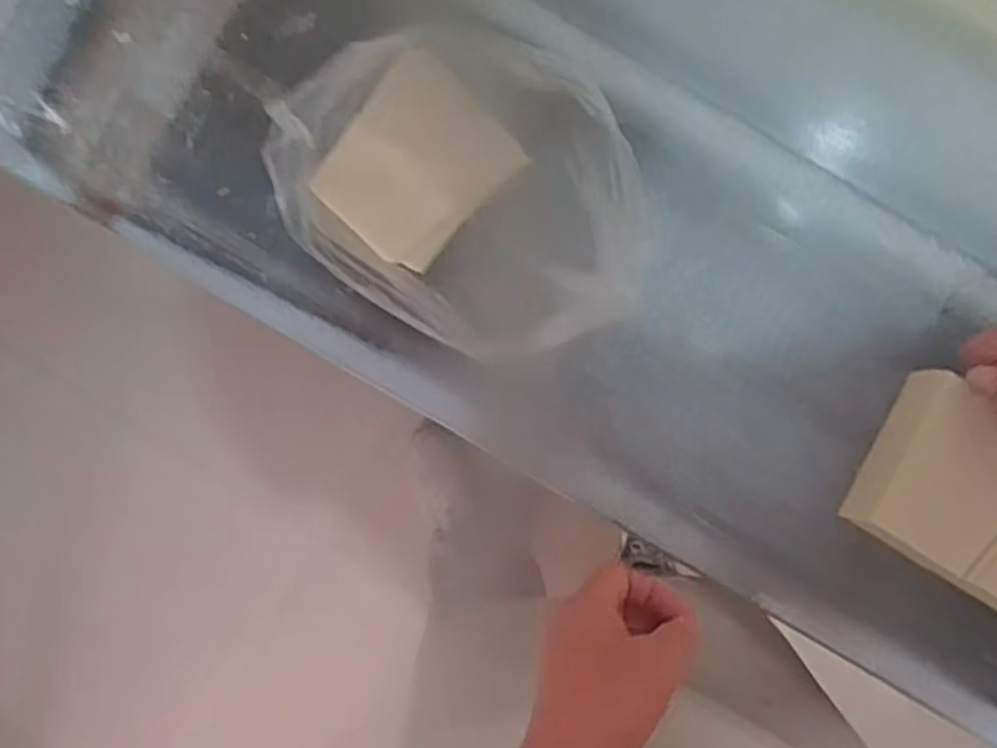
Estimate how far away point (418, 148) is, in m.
0.463
